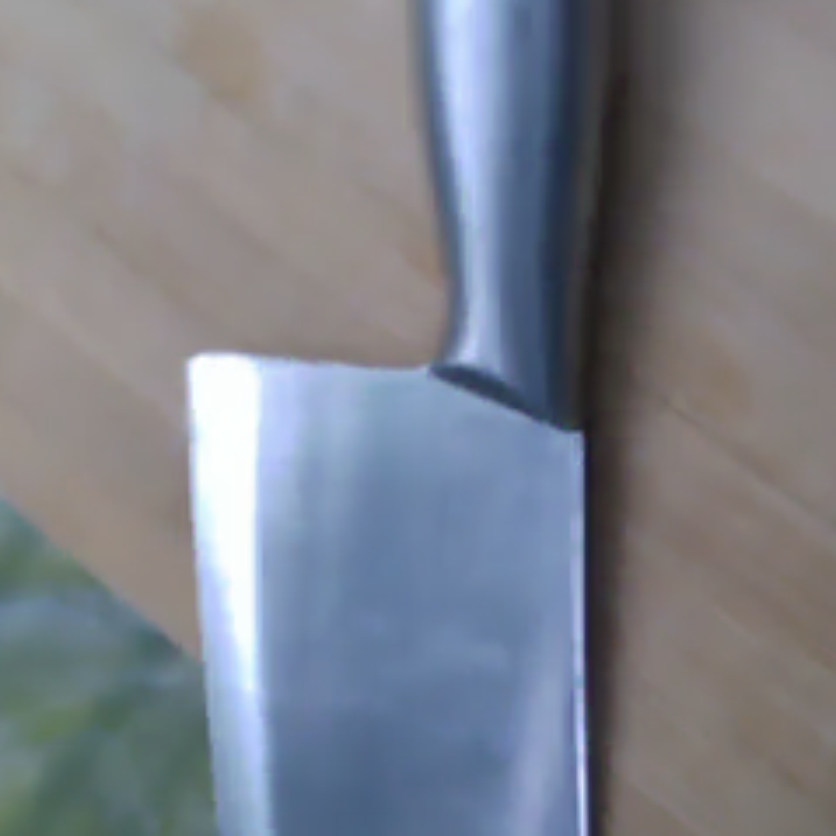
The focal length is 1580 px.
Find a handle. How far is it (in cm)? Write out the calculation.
Position in the image: (522, 169)
Endpoints: (435, 166), (596, 166)
Size in pixels = 596 - 435 = 161 px
Physical size ≈ 2.6 cm
Distance from the camera = focal length · physical size / size in pixels = 1580 · 2.6 / 161 = 25.5 cm
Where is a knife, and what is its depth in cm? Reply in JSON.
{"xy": [390, 480], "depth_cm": 28.4}
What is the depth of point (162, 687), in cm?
33.9
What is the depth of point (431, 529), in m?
0.283
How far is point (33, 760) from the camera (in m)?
0.356
